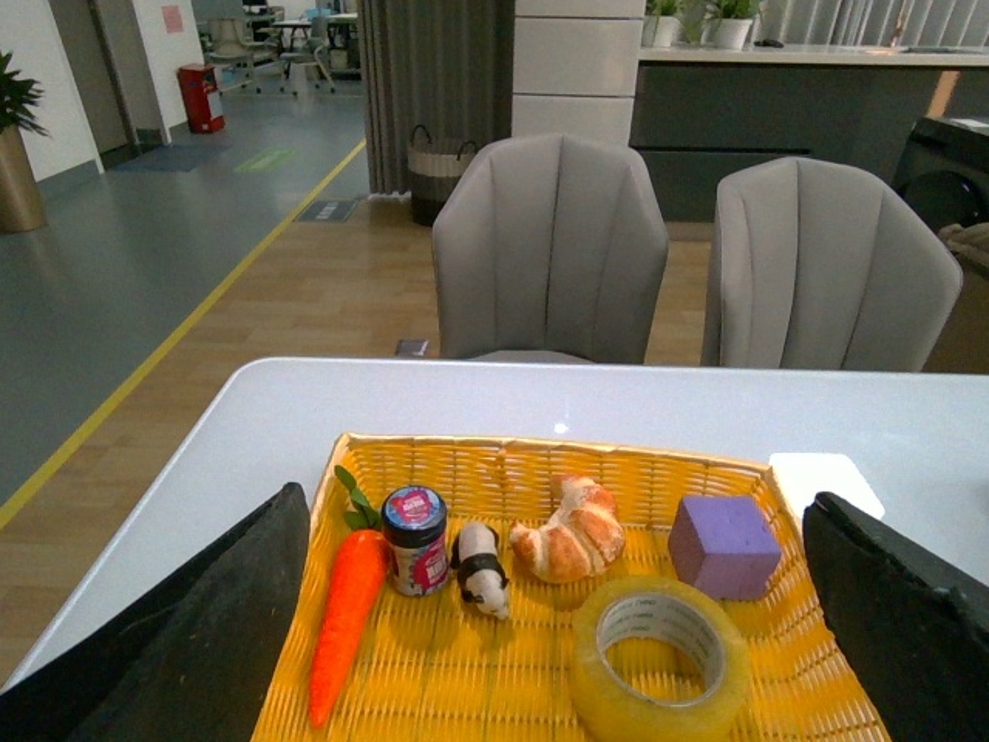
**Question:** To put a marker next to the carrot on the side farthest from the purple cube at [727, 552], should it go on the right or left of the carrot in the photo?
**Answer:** Left

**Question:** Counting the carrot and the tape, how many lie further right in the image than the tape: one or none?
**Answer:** None

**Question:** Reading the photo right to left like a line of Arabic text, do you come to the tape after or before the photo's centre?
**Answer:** Before

